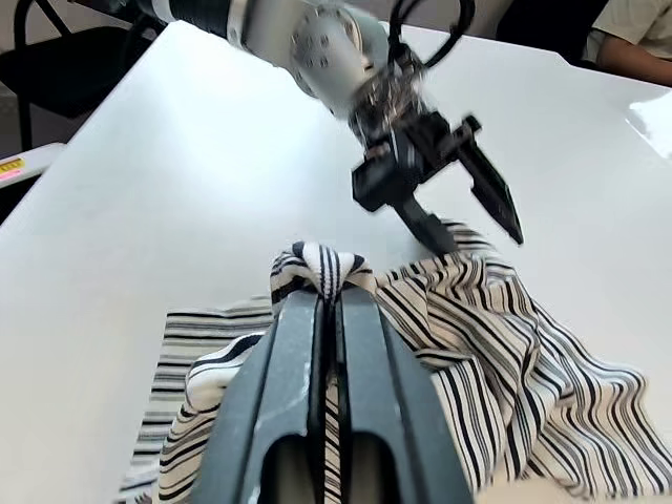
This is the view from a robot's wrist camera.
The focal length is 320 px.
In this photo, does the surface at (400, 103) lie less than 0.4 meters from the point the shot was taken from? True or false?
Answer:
true
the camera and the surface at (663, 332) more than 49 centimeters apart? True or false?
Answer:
false
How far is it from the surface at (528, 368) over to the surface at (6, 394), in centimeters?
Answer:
33.8 centimeters
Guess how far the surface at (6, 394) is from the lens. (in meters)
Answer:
0.193 meters
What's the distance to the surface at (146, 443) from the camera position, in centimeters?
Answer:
19.2 centimeters
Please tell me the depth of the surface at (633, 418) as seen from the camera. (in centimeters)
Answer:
23.9 centimeters
